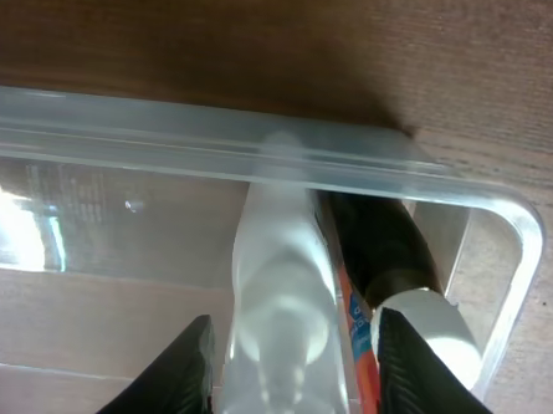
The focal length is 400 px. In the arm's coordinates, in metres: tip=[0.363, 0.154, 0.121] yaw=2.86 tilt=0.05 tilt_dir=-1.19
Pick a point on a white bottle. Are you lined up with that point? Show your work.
White bottle: at (281, 292)
Where the gripper would land: (282, 301)
Offset right in the image ~ -0.001 m
Offset up in the image ~ 0.000 m
Image right, in the arm's axes = (cos(yaw), sin(yaw)) = (cos(2.86), sin(2.86)) = (-0.961, 0.278)
Image up, in the arm's axes = (-sin(yaw), cos(yaw)) = (-0.278, -0.961)
Move = offset right * image right + offset up * image up = -0.001 * (-0.961, 0.278) + 0.000 * (-0.278, -0.961) = (0.001, 0.000) m
New position = tip + move = (0.363, 0.154) + (0.001, 0.000) = (0.364, 0.154) m
Distance to move = sqrt(0.001**2 + 0.000**2) = 0.001 m
Lined up (within 0.02 m)? 0.001 < 0.02, so yes
